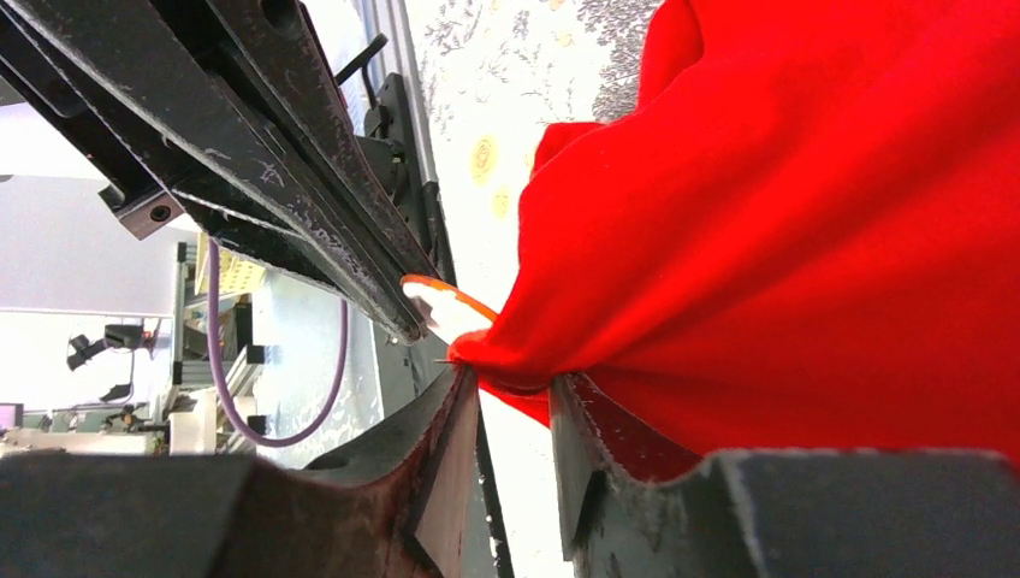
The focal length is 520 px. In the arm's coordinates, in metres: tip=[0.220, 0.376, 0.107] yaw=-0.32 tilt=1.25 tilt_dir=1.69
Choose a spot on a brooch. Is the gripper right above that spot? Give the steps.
Brooch: pixel (452, 295)
Going straight down, the gripper lands at: (705, 363)
Gap right in the picture: about 0.012 m (measured parallel to the ground, though from here the point appears left of the landing spot)
Gap up in the picture: about 0.015 m
Picture right, in the arm's axes = (cos(yaw), sin(yaw)) = (cos(-0.32), sin(-0.32)) = (0.949, -0.315)
Picture up, in the arm's axes = (-sin(yaw), cos(yaw)) = (0.315, 0.949)
Move = gap right * picture right + gap up * picture up = 0.012 * (0.949, -0.315) + 0.015 * (0.315, 0.949) = (0.016, 0.010) m
Target = tip + move = (0.220, 0.376) + (0.016, 0.010) = (0.236, 0.386) m
Length of the move = sqrt(0.016^2 + 0.010^2) = 0.019 m
Lined up (within 0.02 m)? 0.019 < 0.02, so yes
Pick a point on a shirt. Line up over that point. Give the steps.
Shirt: pixel (782, 241)
Going straight down, the gripper lands at: (705, 363)
Gap right in the picture: about 0.056 m
Gap up in the picture: about 0.031 m
Picture right, in the arm's axes = (cos(yaw), sin(yaw)) = (cos(-0.32), sin(-0.32)) = (0.949, -0.315)
Picture up, in the arm's axes = (-sin(yaw), cos(yaw)) = (0.315, 0.949)
Move = gap right * picture right + gap up * picture up = 0.056 * (0.949, -0.315) + 0.031 * (0.315, 0.949) = (0.063, 0.012) m
Target = tip + move = (0.220, 0.376) + (0.063, 0.012) = (0.283, 0.388) m
Length of the move = sqrt(0.063^2 + 0.012^2) = 0.064 m
Lined up already (within 0.02 m)? 0.064 >= 0.02, so no
